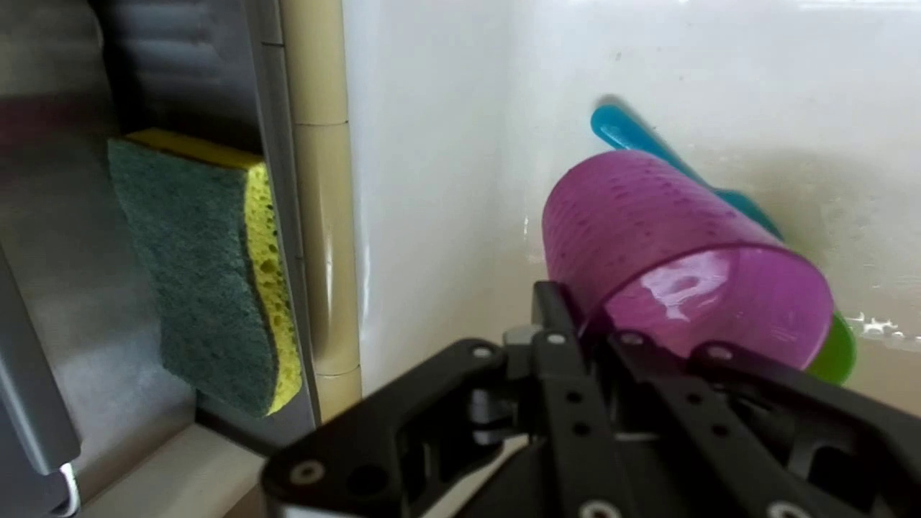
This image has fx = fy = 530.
Q: Give the true size of the sponge near column 190, row 184 along its longest axis.
A: It's 121 mm long.
Q: Depth reading at the sponge near column 190, row 184?
A: Maybe 205 mm.
Q: Work out how far the tapered translucent purple plastic cup near column 682, row 243 is from the camera's viewpoint.
A: I'd estimate 133 mm.
